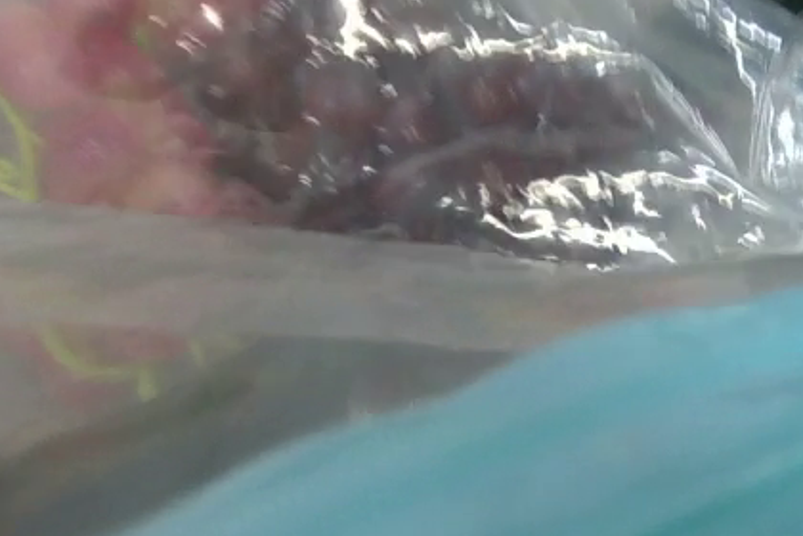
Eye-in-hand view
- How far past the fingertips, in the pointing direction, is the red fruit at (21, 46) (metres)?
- 0.094m
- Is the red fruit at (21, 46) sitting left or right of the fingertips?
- left
